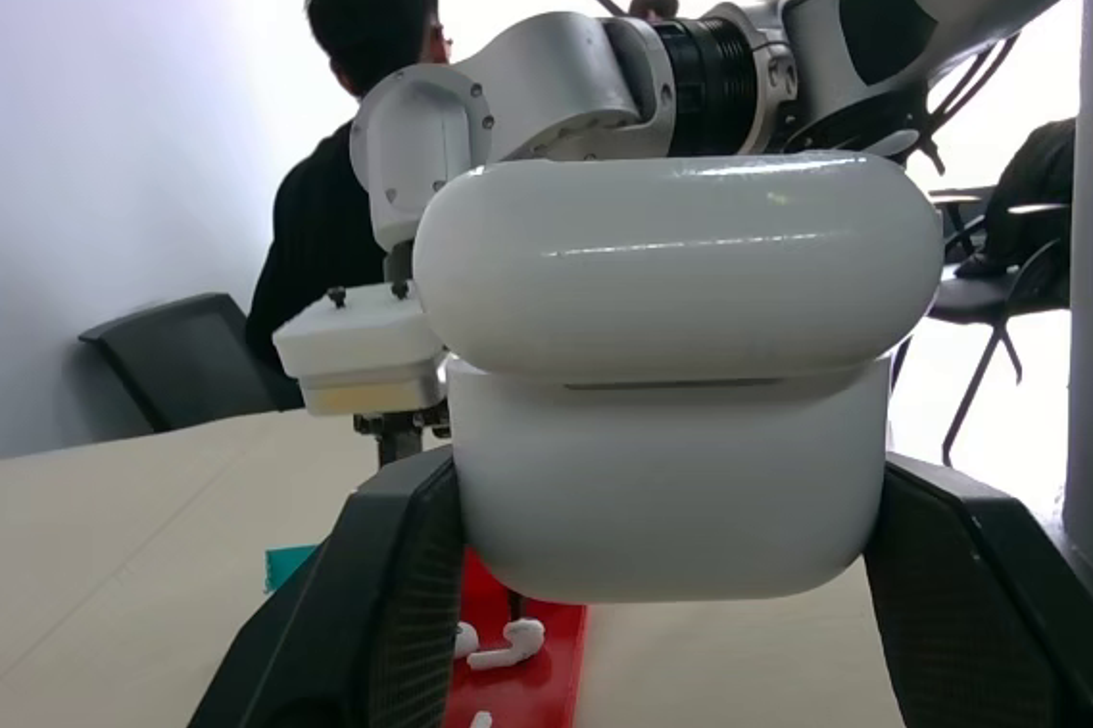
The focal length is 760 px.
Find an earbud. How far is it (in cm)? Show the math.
Location: (527, 632)
Opposite edges: (483, 670), (540, 624)
Size in pixels = sqrt((540 - 483)**2 + (670 - 624)**2) = 73 px
Physical size ~ 3.0 cm
Depth = focal length * physical size / size in pixels = 760 * 3.0 / 73 = 31.2 cm
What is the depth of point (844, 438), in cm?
8.2
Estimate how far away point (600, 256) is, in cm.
7.3
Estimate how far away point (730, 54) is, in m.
0.293
